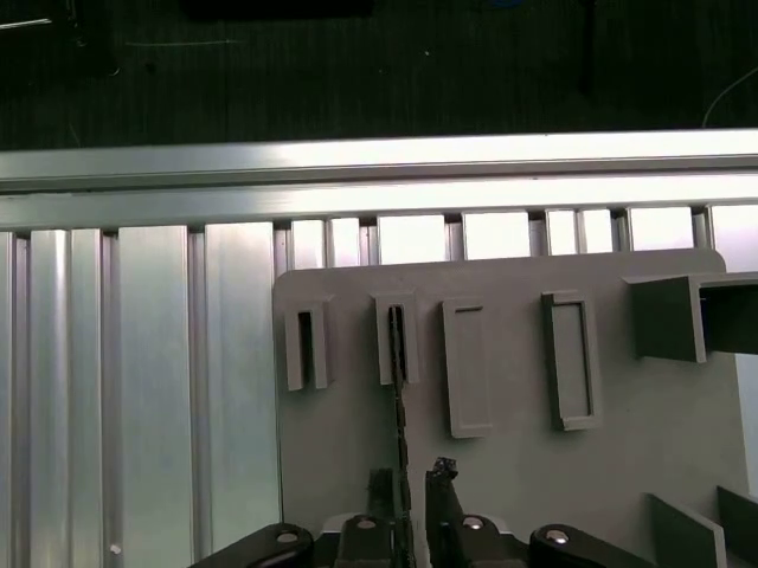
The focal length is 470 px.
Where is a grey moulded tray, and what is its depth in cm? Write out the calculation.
Pixel: (548, 379)
Edge pixels: (278, 408), (739, 408)
Size in the image = 739 - 278 = 461 px
Actual size: about 20.8 cm
Depth = focal length * actual size / size in the image = 470 * 20.8 / 461 = 21.2 cm
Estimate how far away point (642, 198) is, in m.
0.222
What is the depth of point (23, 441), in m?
0.207
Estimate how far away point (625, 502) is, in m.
0.207
